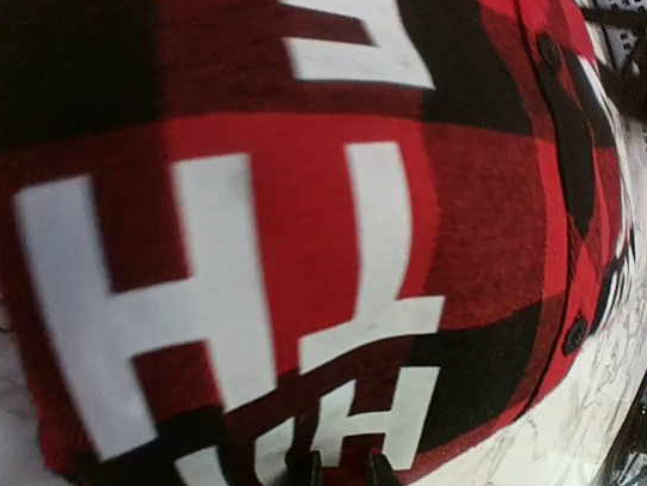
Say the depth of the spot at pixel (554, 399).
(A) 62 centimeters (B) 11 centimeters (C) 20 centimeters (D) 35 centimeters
(C) 20 centimeters

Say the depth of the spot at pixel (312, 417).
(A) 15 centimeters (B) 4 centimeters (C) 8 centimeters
(C) 8 centimeters

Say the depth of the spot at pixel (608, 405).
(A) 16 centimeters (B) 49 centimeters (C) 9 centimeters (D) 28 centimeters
(D) 28 centimeters

